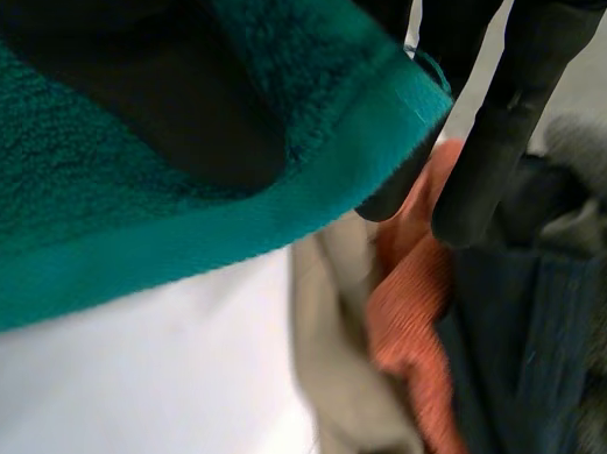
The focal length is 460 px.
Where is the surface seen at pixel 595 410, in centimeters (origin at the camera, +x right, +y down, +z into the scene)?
(12.4, 7.8, 18.9)

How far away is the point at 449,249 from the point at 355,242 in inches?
1.88

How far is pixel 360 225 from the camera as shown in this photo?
246 millimetres

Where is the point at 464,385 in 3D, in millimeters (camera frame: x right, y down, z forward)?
(67, 66, 188)

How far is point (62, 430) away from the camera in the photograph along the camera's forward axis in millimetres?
144

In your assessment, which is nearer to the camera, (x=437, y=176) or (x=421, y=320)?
(x=421, y=320)

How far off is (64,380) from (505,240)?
0.21m

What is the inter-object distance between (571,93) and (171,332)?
531 millimetres

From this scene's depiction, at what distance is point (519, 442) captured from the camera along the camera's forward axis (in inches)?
6.93

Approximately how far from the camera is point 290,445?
0.23 m

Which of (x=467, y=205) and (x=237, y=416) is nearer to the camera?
(x=467, y=205)

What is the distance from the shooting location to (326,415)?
0.24 metres

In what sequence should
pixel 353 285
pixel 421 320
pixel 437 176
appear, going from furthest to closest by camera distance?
pixel 437 176 > pixel 353 285 > pixel 421 320

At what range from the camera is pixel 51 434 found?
0.14 m

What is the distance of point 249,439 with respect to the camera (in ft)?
0.68

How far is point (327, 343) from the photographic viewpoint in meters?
0.23

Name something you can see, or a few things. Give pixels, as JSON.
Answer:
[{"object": "towel", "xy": [64, 215]}]

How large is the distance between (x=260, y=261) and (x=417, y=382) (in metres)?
0.10
